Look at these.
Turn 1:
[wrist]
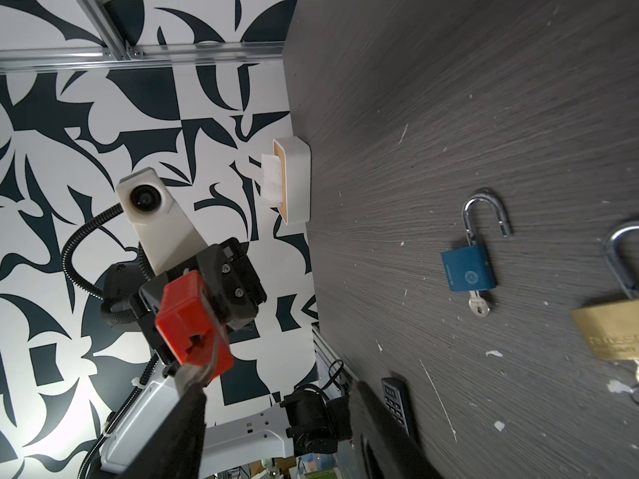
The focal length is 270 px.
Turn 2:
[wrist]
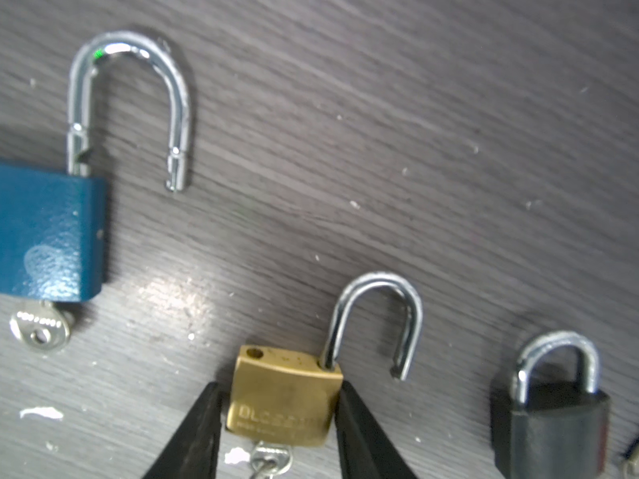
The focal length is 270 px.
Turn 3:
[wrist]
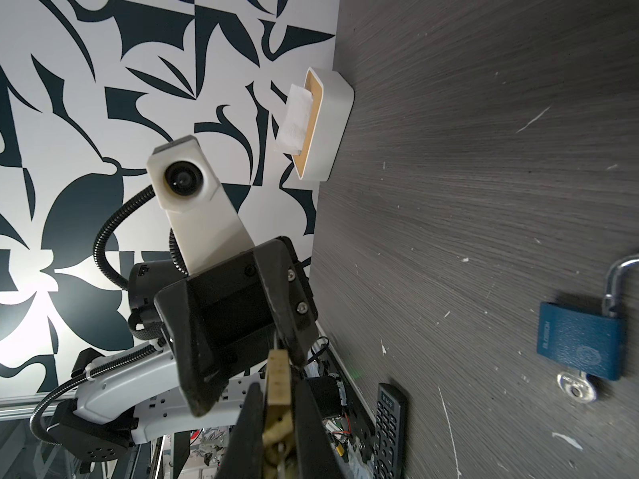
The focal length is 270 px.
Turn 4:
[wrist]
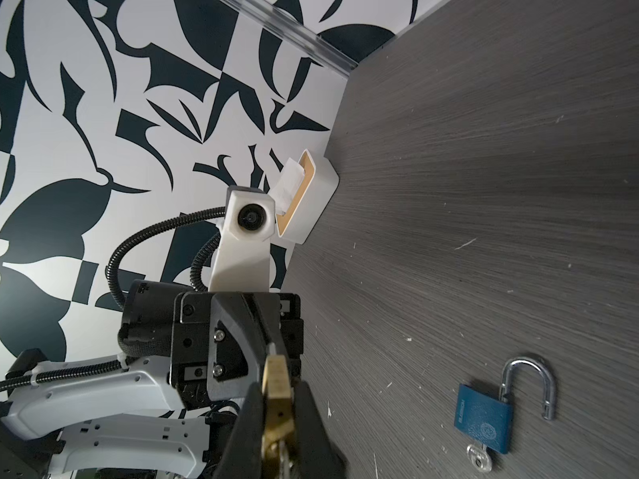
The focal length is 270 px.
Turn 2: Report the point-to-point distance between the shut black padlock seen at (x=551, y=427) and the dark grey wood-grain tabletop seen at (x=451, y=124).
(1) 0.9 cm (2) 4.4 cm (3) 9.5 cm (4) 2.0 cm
3
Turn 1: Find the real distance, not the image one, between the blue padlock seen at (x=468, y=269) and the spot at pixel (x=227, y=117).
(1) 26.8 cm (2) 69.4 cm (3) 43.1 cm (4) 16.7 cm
2
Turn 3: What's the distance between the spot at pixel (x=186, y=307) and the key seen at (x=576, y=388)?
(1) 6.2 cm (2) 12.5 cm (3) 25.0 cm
3
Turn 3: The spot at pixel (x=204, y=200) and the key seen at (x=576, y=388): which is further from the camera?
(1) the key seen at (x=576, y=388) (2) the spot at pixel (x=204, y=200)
1
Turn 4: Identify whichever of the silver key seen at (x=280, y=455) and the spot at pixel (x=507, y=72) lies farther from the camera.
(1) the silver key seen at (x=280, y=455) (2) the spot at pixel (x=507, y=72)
2
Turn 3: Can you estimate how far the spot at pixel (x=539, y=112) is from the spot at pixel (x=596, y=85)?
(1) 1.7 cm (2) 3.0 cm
2
